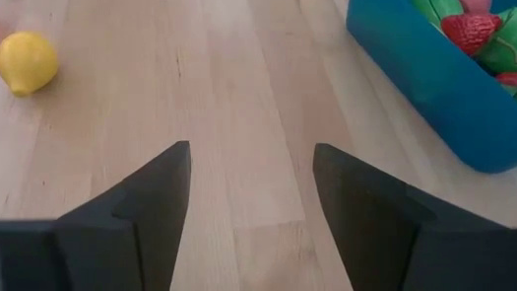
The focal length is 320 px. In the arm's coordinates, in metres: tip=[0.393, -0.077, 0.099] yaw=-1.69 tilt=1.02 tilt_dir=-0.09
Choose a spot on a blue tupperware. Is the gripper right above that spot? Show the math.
Blue tupperware: pixel (485, 126)
Where the gripper would land: (247, 251)
Error right in the image ~ 0.146 m
Error up in the image ~ 0.059 m
Image right, in the arm's axes = (cos(yaw), sin(yaw)) = (cos(-1.69), sin(-1.69)) = (-0.119, -0.993)
Image up, in the arm's axes = (-sin(yaw), cos(yaw)) = (0.993, -0.119)
Move = error right * image right + error up * image up = 0.146 * (-0.119, -0.993) + 0.059 * (0.993, -0.119) = (0.041, -0.152) m
Target = tip + move = (0.393, -0.077) + (0.041, -0.152) = (0.434, -0.229) m
Distance to move = sqrt(0.041**2 + (-0.152)**2) = 0.157 m
Lined up (within 0.02 m)? 0.157 >= 0.02, so no
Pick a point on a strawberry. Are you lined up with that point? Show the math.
Strawberry: pixel (469, 29)
Where the gripper would land: (247, 251)
Error right in the image ~ 0.162 m
Error up in the image ~ 0.131 m
Image right, in the arm's axes = (cos(yaw), sin(yaw)) = (cos(-1.69), sin(-1.69)) = (-0.119, -0.993)
Image up, in the arm's axes = (-sin(yaw), cos(yaw)) = (0.993, -0.119)
Move = error right * image right + error up * image up = 0.162 * (-0.119, -0.993) + 0.131 * (0.993, -0.119) = (0.111, -0.176) m
Target = tip + move = (0.393, -0.077) + (0.111, -0.176) = (0.504, -0.253) m
Distance to move = sqrt(0.111**2 + (-0.176)**2) = 0.208 m
Lined up (within 0.02 m)? 0.208 >= 0.02, so no
